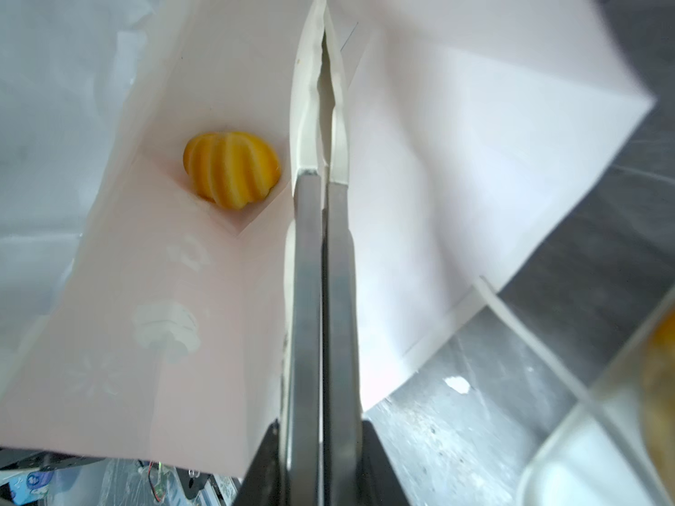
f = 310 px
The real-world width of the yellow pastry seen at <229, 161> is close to 9.0 centimetres.
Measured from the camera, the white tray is 13.8 centimetres away.
